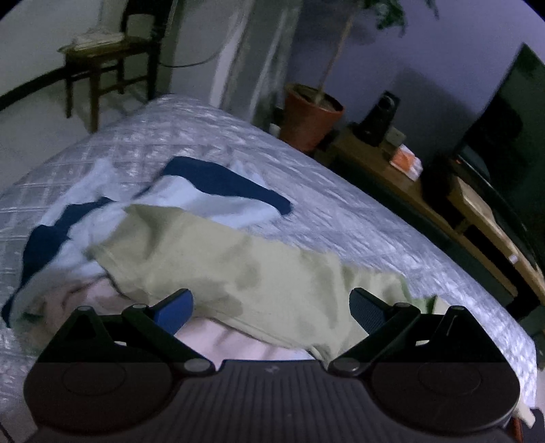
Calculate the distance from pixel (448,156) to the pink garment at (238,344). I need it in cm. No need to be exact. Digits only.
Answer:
129
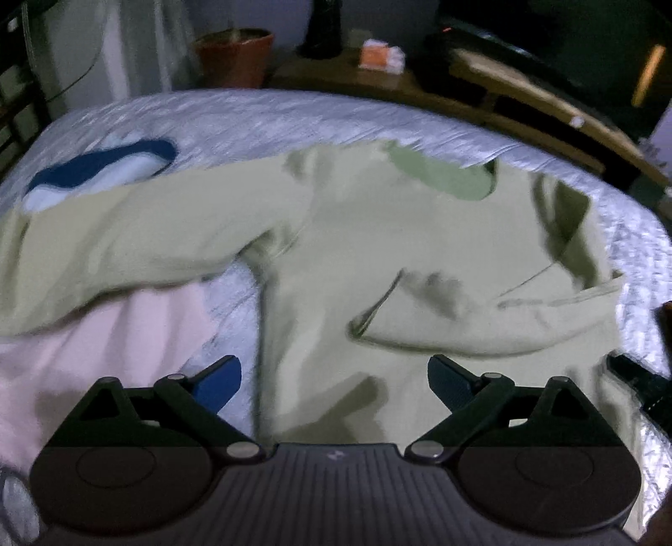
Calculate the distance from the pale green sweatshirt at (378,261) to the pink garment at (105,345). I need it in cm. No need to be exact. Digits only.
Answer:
20
